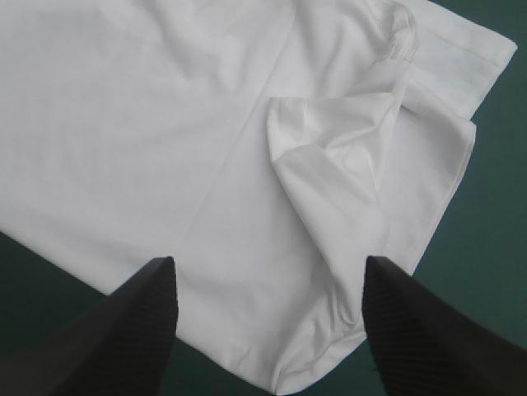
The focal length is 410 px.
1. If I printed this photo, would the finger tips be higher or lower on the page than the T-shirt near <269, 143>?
Lower.
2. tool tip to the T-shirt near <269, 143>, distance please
19.7 cm.
